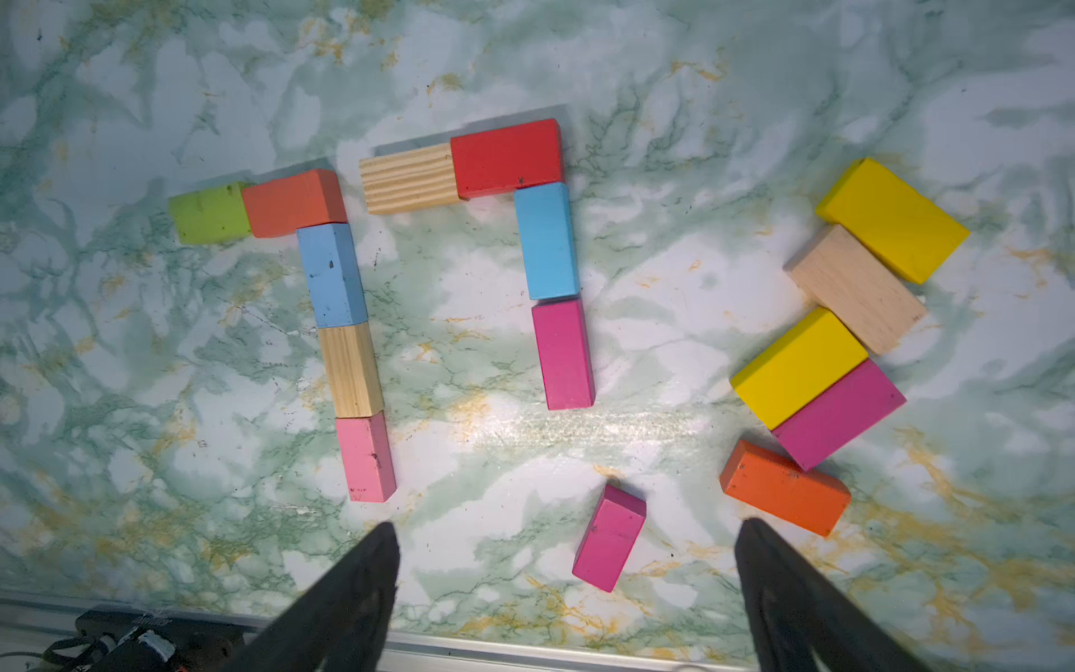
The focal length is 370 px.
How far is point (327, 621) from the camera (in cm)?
6.6
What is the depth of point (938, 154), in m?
0.185
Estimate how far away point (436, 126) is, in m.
0.224
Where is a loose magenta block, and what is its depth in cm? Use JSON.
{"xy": [608, 539], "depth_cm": 23.6}
